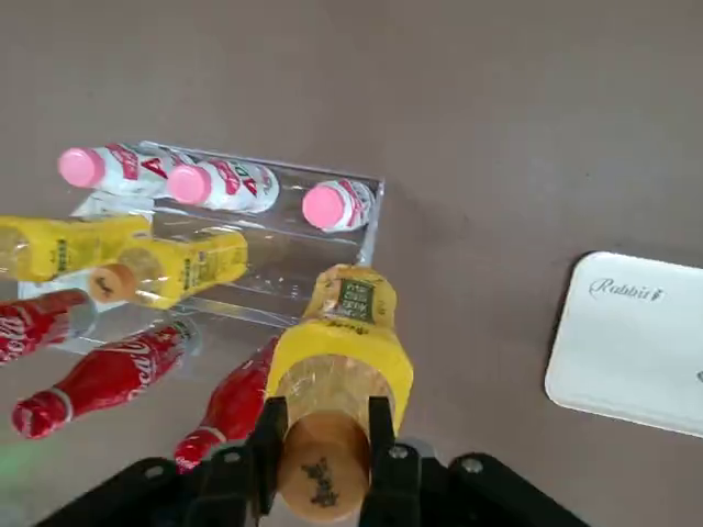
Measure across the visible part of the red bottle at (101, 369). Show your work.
Real size: about 4.9 cm
Opposite edges: (93, 350), (116, 404)
Size in pixels = sqrt((116 - 93)^2 + (404 - 350)^2) = 59 px
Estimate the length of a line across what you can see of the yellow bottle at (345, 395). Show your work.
Real size: about 5.8 cm
Opposite edges: (270, 375), (403, 411)
Size in pixels = sqrt((403 - 270)^2 + (411 - 375)^2) = 138 px
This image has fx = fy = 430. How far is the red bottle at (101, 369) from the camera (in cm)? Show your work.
Distance = focal length * real size / size in pixels = 430 * 4.9 / 59 = 35.7 cm
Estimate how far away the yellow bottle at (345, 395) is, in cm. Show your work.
Distance = focal length * real size / size in pixels = 430 * 5.8 / 138 = 18.1 cm
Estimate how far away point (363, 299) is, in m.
0.24
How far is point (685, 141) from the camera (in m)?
0.53
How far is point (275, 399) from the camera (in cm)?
14.4
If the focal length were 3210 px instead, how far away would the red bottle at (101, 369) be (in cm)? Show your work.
Distance = focal length * real size / size in pixels = 3210 * 4.9 / 59 = 266.6 cm
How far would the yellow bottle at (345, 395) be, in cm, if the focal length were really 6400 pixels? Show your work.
Distance = focal length * real size / size in pixels = 6400 * 5.8 / 138 = 269.0 cm
